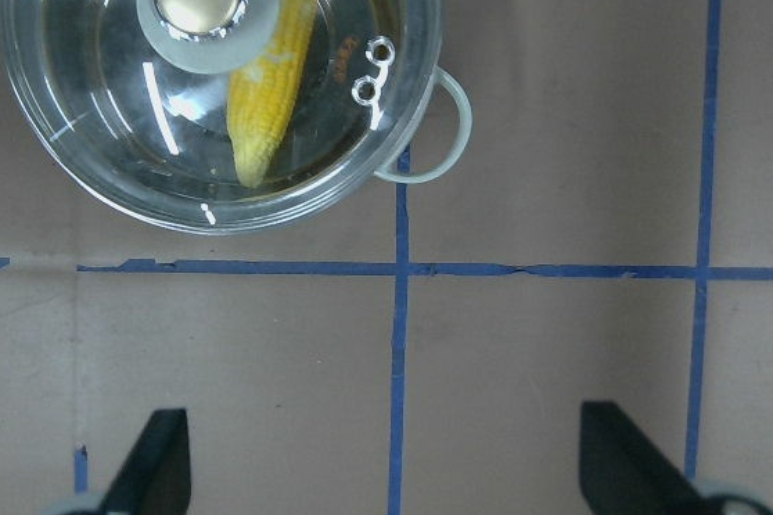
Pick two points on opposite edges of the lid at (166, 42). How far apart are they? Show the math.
True size ≈ 23.7 cm
Edge pixels: (3, 42), (439, 42)
Size in the image = 439 - 3 = 436 px
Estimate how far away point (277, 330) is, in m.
0.49
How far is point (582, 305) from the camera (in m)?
0.50
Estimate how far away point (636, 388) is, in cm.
50.5
